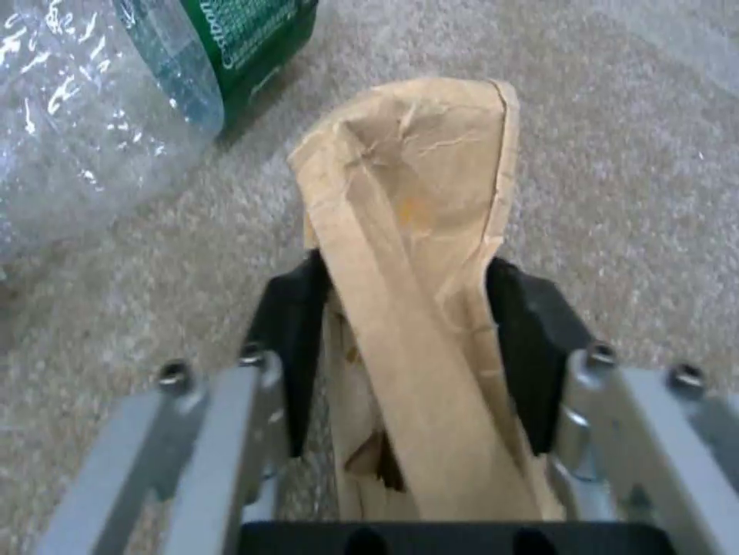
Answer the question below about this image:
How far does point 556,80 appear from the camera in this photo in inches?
8.17

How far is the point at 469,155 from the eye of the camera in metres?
0.128

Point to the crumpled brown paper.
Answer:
(419, 308)

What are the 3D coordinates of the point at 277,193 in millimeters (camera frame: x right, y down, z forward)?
(-40, -25, 162)

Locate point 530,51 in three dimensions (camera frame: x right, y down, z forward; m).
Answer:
(0.091, -0.094, 0.215)

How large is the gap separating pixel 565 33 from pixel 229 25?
0.189 metres

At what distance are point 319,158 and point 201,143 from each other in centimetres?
7.2

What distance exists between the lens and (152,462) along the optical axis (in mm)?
68

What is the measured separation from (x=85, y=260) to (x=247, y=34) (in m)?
0.090

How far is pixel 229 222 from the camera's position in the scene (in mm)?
152

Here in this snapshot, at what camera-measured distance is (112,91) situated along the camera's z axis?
0.449 ft

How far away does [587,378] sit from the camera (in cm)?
7.9

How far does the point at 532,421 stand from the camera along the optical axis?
3.76 inches

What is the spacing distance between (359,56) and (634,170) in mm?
147

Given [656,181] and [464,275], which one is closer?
[464,275]

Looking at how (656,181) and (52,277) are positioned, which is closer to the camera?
(52,277)

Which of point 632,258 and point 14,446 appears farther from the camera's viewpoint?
point 632,258

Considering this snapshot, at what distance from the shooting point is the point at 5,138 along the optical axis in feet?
0.395
